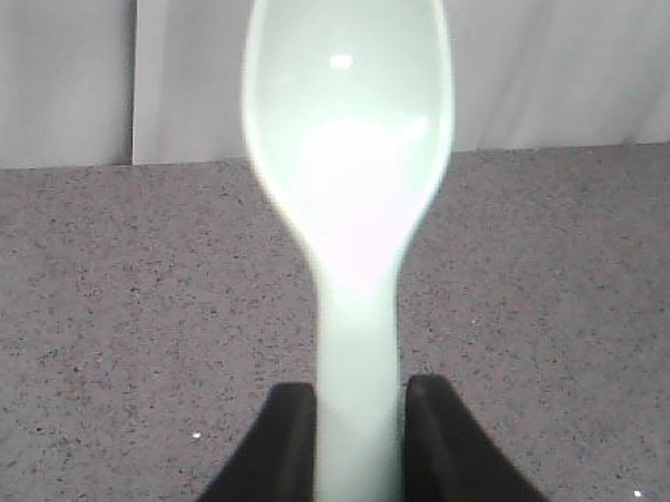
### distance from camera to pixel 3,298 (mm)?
Approximately 530 mm.

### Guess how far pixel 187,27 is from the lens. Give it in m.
Close to 0.560 m.

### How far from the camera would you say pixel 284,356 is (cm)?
The depth is 53.9 cm.

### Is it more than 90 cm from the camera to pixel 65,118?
nope

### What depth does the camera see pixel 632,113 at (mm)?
The camera is 784 mm from pixel 632,113.

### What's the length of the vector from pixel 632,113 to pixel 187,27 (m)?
~0.469 m

